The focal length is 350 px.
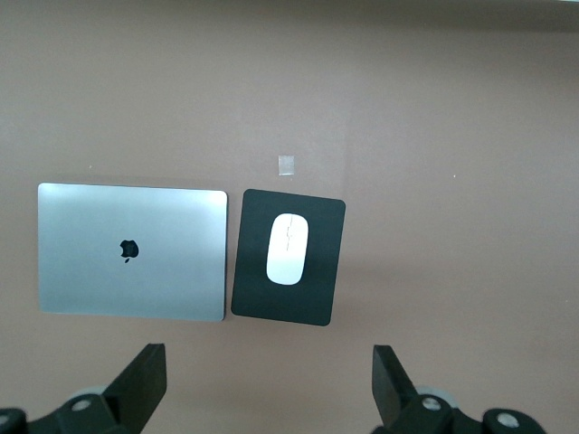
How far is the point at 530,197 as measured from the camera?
0.552 metres

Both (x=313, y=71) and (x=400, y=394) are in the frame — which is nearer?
(x=400, y=394)

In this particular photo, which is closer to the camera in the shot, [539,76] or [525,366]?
[539,76]

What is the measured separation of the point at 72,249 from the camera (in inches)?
22.03

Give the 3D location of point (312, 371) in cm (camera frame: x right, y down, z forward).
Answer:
(3.4, 25.0, 58.0)

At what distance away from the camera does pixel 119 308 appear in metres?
0.570

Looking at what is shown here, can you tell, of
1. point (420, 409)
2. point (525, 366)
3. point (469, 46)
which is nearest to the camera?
point (420, 409)

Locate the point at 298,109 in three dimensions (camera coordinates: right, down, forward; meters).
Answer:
(0.010, -0.174, 0.547)

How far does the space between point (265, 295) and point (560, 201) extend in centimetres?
49.3

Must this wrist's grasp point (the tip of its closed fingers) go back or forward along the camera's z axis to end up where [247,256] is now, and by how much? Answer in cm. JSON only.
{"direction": "forward", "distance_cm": 40.1}

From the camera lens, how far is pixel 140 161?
0.558 m

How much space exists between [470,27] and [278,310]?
535mm

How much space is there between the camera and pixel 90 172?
56.1cm

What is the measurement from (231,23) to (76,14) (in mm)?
242

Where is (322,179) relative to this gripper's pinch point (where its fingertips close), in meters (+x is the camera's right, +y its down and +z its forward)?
(0.058, -0.128, 0.391)

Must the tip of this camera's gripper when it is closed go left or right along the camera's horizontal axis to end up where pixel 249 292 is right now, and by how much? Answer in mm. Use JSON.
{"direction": "left", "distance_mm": 60}

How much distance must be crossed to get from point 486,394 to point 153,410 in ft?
2.034

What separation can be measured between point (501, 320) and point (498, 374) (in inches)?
3.63

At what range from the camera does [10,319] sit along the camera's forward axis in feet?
1.911

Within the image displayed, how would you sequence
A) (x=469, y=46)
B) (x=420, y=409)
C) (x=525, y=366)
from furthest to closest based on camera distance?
(x=525, y=366), (x=469, y=46), (x=420, y=409)

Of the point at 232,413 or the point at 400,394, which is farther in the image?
the point at 232,413

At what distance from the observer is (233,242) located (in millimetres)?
565

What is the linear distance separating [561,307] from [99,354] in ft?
2.511

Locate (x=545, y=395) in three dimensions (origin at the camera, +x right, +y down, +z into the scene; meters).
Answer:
(0.420, 0.289, 0.576)

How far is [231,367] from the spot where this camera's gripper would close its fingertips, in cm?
46.5

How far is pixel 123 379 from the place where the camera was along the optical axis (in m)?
0.120

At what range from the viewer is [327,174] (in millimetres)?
554
